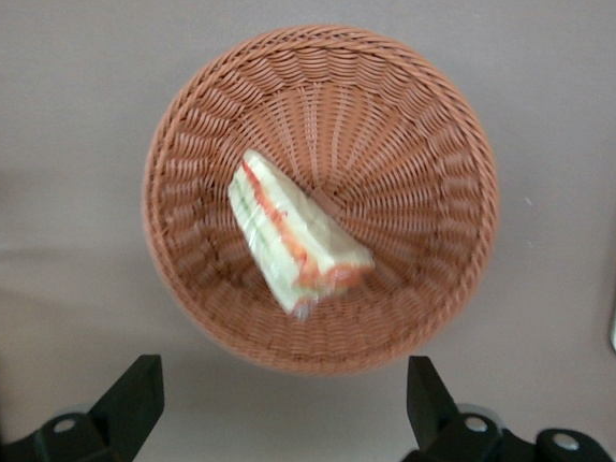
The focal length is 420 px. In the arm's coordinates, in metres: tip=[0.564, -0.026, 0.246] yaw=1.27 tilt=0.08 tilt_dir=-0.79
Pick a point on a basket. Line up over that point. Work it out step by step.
Basket: pixel (343, 106)
Where the gripper would land: (306, 265)
Offset right in the picture ~ 0.029 m
Offset up in the picture ~ 0.107 m
Picture right, in the arm's axes = (cos(yaw), sin(yaw)) = (cos(1.27), sin(1.27)) = (0.296, 0.955)
Picture up, in the arm's axes = (-sin(yaw), cos(yaw)) = (-0.955, 0.296)
Move = offset right * picture right + offset up * picture up = 0.029 * (0.296, 0.955) + 0.107 * (-0.955, 0.296) = (-0.094, 0.059) m
Goal = tip + move = (0.564, -0.026) + (-0.094, 0.059) = (0.470, 0.033) m
Length of the move = sqrt((-0.094)**2 + 0.059**2) = 0.111 m
Lined up before moving (within 0.02 m)? 0.111 >= 0.02, so no
